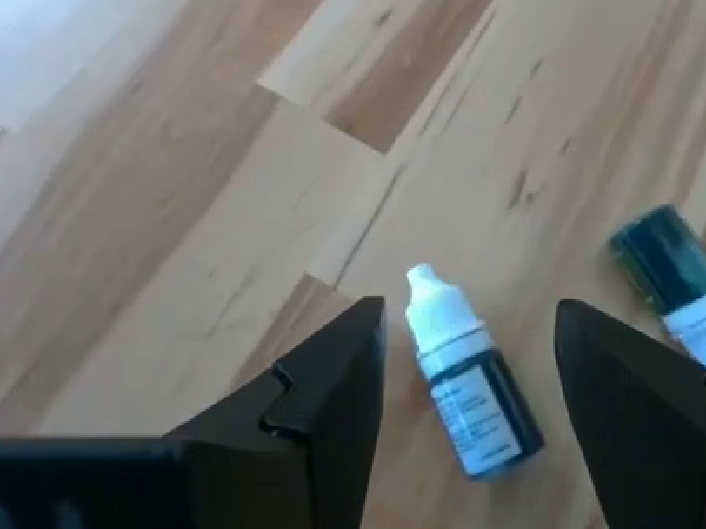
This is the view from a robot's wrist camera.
Input: If the items were listed from top to bottom as they appear in the image, would the small bottle at (491,427) come before the white cap at (442,317)?
Output: No.
Input: After a vertical flip (top swapped with bottom), which half of the image would the small bottle at (491,427) be in, right or left?
Output: Right.
